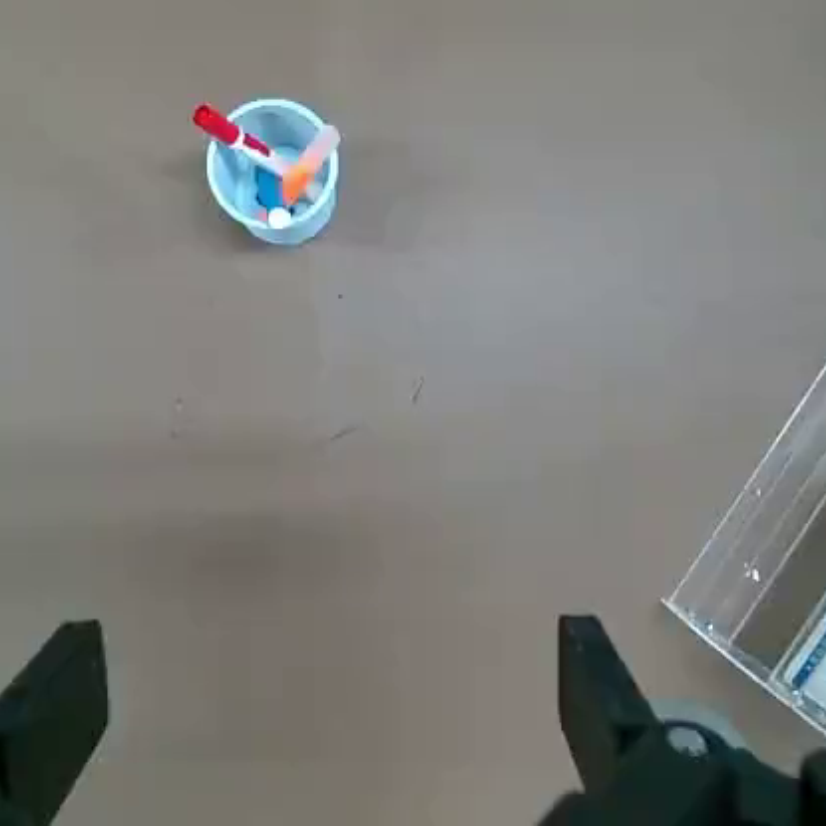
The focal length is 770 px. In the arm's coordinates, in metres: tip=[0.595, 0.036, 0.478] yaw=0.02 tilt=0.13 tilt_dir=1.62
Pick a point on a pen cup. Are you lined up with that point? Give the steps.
Pen cup: at (271, 168)
Spot straight below the gripper: (375, 429)
Gap right in the picture ≈ -0.071 m
Gap up in the picture ≈ 0.194 m
Picture right, in the arm's axes = (cos(yaw), sin(yaw)) = (cos(0.02), sin(0.02)) = (1.000, 0.020)
Picture up, in the arm's axes = (-sin(yaw), cos(yaw)) = (-0.020, 1.000)
Move = gap right · picture right + gap up · picture up = -0.071 · (1.000, 0.020) + 0.194 · (-0.020, 1.000) = (-0.075, 0.193) m
Goal = tip + move = (0.595, 0.036) + (-0.075, 0.193) = (0.520, 0.229) m
Distance to move = √((-0.075)² + 0.193²) = 0.207 m
Lined up (within 0.02 m)? 0.207 ≥ 0.02, so no
